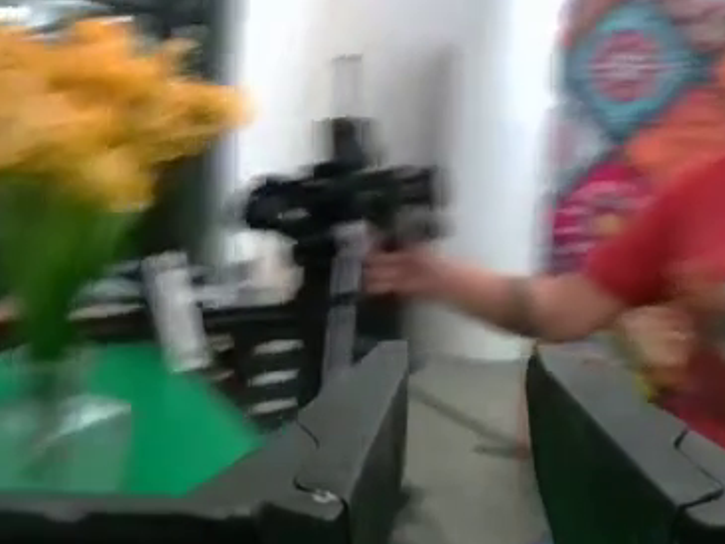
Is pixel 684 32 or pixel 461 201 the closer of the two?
pixel 684 32

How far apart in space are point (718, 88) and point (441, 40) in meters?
1.647

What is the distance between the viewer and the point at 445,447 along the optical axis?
194.7 centimetres

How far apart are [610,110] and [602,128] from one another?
0.055 metres

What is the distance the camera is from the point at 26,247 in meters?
0.309

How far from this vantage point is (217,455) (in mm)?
550

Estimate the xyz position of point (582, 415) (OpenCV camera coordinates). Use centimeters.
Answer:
(2.7, 1.7, 7.6)

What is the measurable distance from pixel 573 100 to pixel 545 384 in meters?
1.988

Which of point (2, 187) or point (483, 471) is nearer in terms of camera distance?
point (2, 187)

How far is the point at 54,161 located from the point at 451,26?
9.946 feet

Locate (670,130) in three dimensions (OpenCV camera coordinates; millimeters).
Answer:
(846, -390, 1706)

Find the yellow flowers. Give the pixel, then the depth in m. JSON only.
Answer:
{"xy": [56, 104], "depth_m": 0.267}

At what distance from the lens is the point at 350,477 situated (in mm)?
63

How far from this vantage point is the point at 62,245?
304 mm

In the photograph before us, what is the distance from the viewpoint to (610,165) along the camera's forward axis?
1821mm

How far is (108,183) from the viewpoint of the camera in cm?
26.9

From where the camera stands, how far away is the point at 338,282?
93.5 centimetres

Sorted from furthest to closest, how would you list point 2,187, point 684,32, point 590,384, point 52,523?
point 684,32, point 2,187, point 590,384, point 52,523
